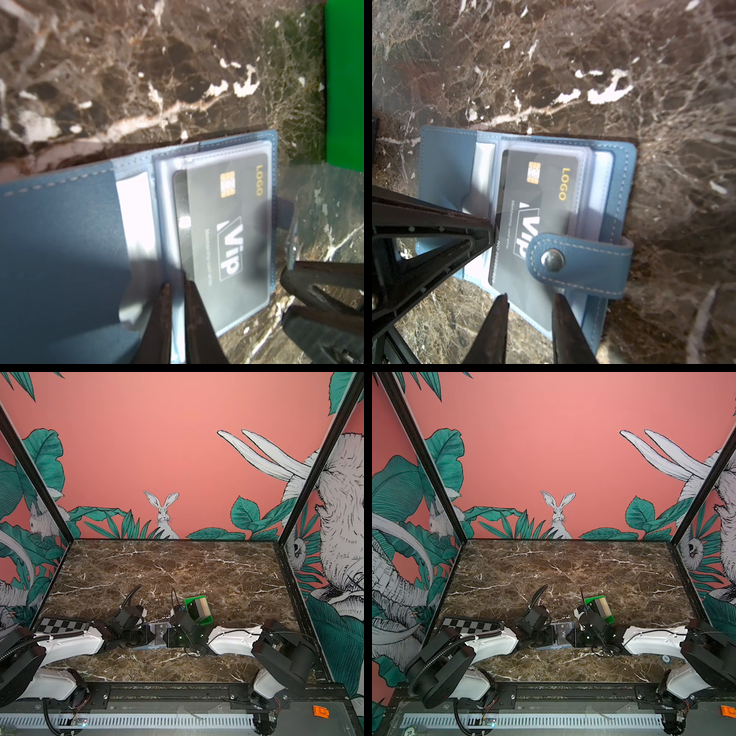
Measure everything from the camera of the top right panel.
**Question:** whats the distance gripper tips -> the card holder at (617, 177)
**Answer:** approximately 3 in

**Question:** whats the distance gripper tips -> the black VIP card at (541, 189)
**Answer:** approximately 2 in

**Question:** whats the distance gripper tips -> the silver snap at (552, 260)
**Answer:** approximately 1 in

